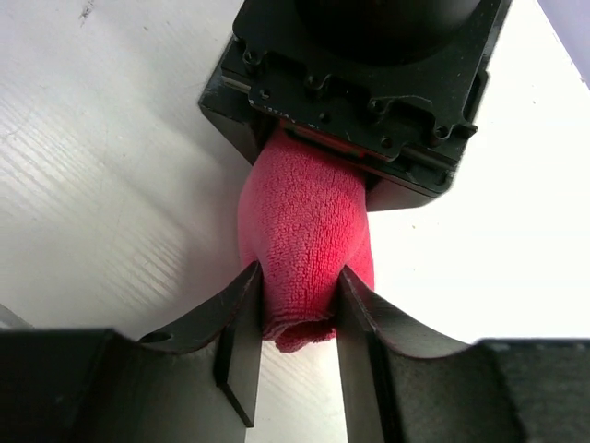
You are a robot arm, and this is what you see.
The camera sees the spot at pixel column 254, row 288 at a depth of 117 mm.
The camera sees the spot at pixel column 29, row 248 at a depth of 139 mm.
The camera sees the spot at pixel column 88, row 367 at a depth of 33 mm.
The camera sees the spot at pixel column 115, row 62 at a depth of 173 mm.
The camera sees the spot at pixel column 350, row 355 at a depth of 99 mm.
